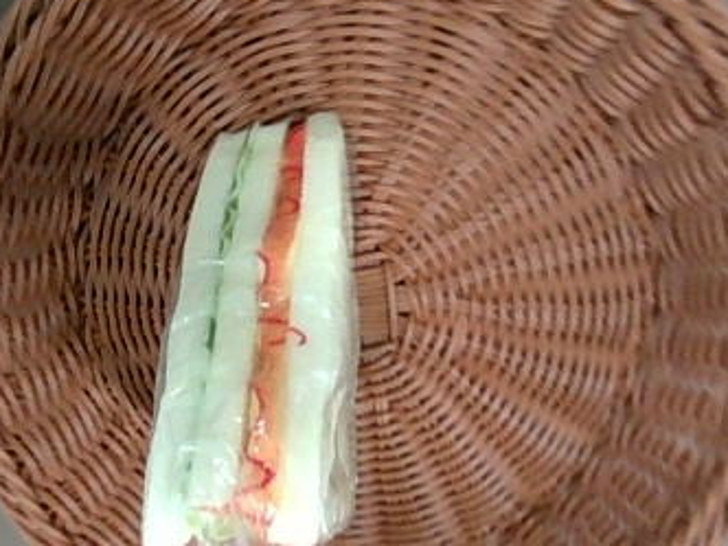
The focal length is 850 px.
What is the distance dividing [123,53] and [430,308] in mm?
142

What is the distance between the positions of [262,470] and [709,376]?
0.16 meters

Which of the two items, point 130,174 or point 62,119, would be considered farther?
point 130,174

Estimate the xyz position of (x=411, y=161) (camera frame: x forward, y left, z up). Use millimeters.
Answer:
(316, -17, 40)

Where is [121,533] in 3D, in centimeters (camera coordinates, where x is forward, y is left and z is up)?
(31.2, 9.3, -10.0)

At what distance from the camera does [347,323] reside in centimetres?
25.5

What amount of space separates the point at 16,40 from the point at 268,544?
6.91 inches

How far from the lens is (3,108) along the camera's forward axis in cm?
27.3

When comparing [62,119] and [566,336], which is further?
[566,336]

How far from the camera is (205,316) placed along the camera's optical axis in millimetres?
250

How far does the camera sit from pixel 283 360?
0.24 metres

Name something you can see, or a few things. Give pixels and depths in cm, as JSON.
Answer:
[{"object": "basket", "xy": [577, 266], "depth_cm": 31.6}]

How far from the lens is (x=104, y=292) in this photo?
32.5cm

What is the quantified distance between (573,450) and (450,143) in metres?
0.12

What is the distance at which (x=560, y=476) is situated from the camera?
1.069 ft

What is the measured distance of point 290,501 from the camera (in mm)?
224

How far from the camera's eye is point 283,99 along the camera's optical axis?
31.2 cm
